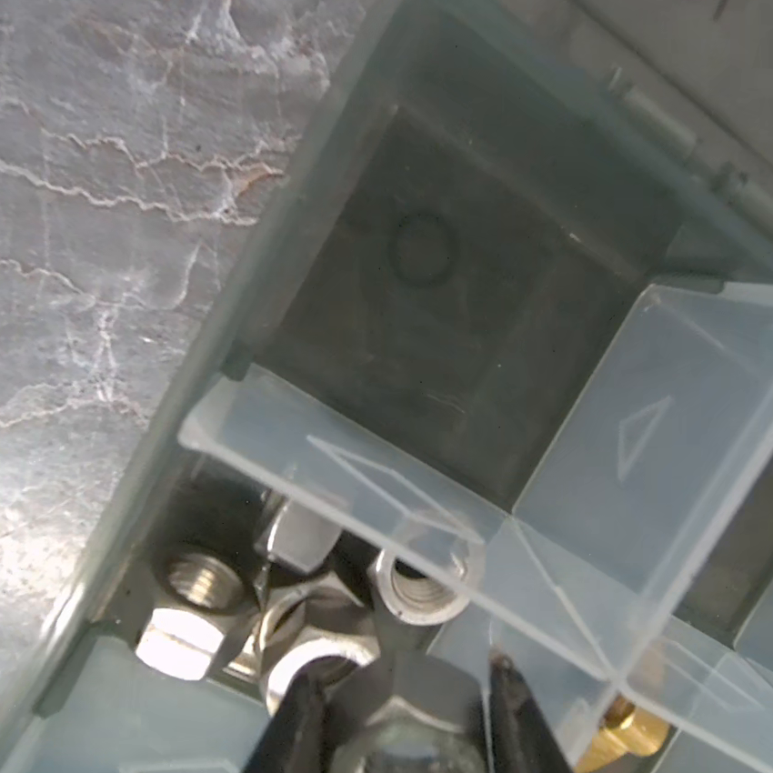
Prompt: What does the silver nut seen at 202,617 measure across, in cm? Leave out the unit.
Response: 1.9

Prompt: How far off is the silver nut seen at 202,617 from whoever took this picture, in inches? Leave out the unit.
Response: 4.5

